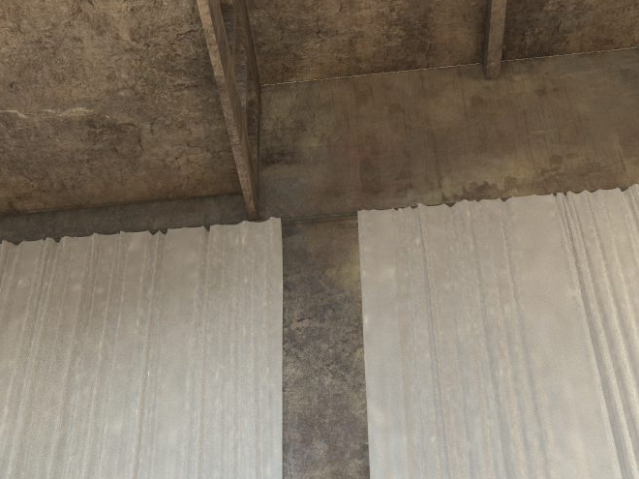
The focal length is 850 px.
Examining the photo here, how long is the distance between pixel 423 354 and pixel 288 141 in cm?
422

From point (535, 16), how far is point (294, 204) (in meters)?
4.32

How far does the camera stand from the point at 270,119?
41.7 ft

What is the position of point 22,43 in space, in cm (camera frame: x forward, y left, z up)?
(1002, 330, 214)

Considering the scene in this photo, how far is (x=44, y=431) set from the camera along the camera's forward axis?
9.31 metres

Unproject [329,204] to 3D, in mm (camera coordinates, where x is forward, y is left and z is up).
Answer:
(11460, -134, 440)

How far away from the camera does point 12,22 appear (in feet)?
32.3

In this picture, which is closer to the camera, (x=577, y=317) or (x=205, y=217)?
(x=577, y=317)

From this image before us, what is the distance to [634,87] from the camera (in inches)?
487

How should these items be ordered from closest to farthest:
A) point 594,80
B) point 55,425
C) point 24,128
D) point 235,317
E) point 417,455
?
point 417,455 → point 55,425 → point 235,317 → point 24,128 → point 594,80

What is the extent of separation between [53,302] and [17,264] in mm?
862

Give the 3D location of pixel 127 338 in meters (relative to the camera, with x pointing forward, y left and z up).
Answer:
(10.08, 2.29, -1.16)

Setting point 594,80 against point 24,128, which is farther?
point 594,80

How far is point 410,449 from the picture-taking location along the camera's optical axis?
8703mm

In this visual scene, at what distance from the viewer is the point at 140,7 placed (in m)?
9.74

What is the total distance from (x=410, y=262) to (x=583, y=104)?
378 cm

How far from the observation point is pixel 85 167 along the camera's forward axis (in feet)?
37.3

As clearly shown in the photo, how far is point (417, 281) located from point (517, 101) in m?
3.64

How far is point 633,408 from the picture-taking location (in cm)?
874

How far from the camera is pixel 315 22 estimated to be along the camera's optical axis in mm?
12519

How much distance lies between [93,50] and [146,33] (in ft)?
2.19

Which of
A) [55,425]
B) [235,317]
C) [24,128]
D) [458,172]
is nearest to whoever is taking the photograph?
[55,425]

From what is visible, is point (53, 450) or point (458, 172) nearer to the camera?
point (53, 450)
